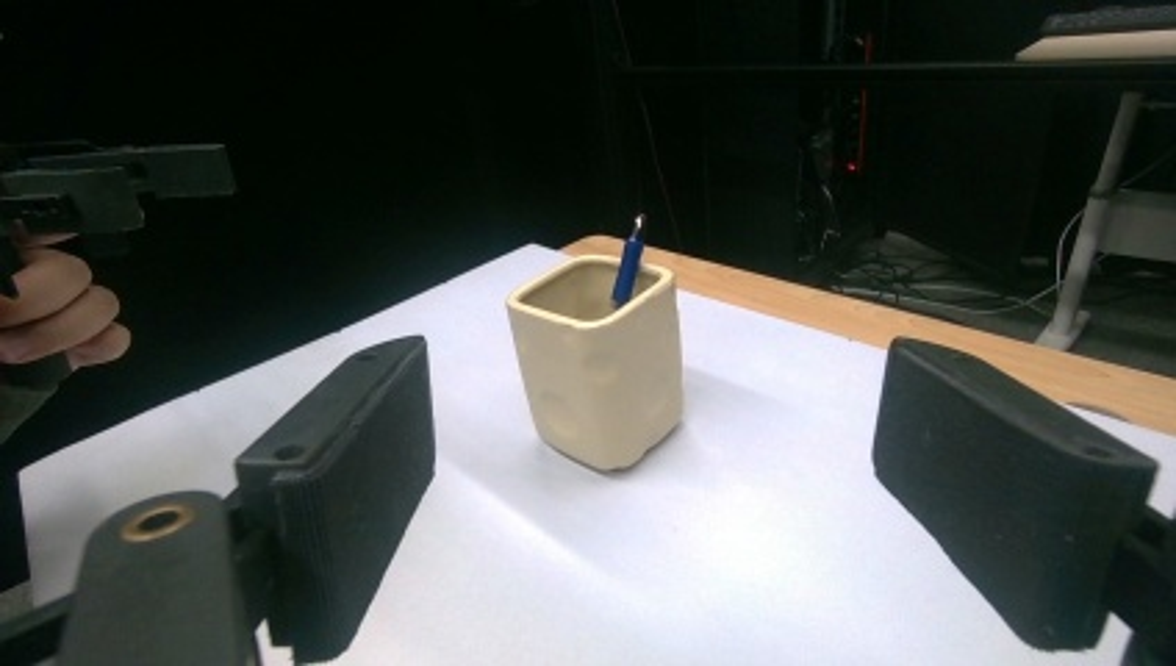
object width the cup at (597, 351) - 95 millimetres
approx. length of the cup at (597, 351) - 136 millimetres
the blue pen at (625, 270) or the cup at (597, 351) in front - The cup
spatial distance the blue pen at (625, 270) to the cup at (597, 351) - 70 millimetres
